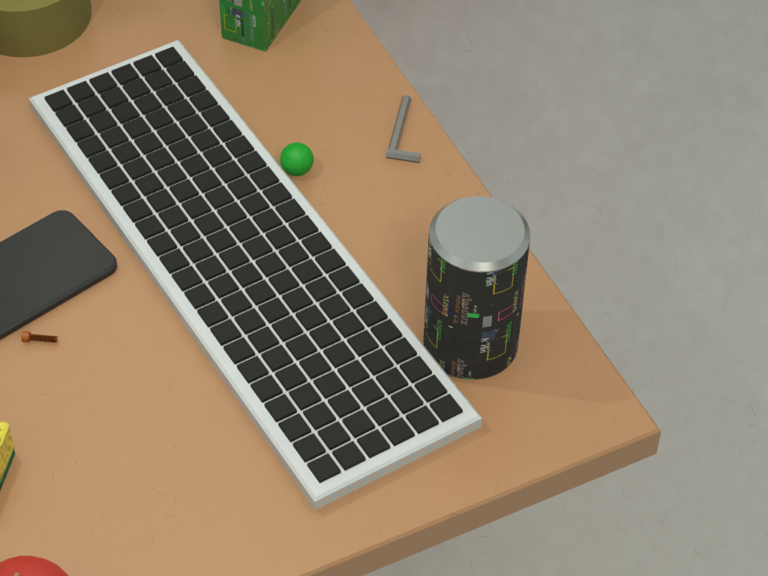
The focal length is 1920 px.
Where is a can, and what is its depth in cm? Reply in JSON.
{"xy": [475, 286], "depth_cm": 124.1}
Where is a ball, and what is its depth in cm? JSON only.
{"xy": [296, 159], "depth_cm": 142.6}
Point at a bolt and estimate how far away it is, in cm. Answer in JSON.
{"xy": [37, 337], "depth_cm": 133.3}
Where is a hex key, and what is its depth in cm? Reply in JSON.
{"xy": [397, 135], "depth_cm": 146.5}
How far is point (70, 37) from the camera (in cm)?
153.1
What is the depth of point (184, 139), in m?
1.444
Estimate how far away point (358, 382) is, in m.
1.300
